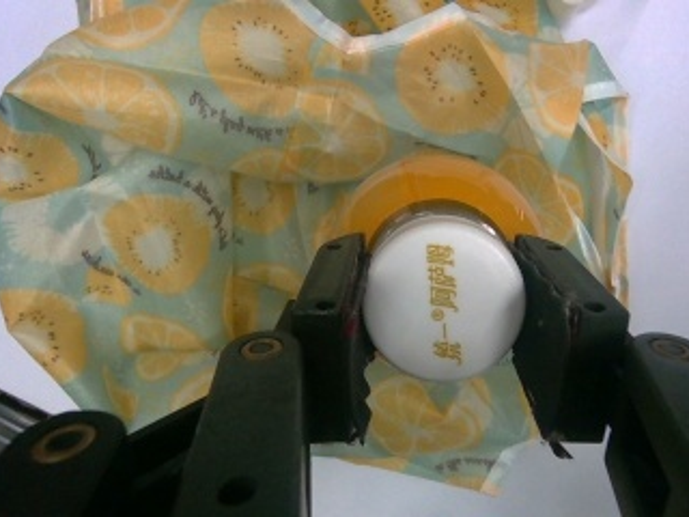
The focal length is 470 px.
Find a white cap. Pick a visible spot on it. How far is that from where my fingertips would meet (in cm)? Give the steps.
Where the fingertips would meet: pixel (436, 290), depth ≈ 11.4 cm
White cap: pixel (444, 296), depth ≈ 9.1 cm
Forward = object depth - fingertip depth = 9.1 - 11.4 = -2.3 cm
Right of the fingertips ≈ 0.0 cm
Down from the fingertips ≈ 0.0 cm
Straight-line distance = √(forward² + right² + down²) = √((-2.3)² + 0.0² + 0.0²) = 2.3 cm
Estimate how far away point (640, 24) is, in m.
0.239
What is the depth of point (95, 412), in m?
0.062
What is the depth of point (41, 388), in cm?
29.8
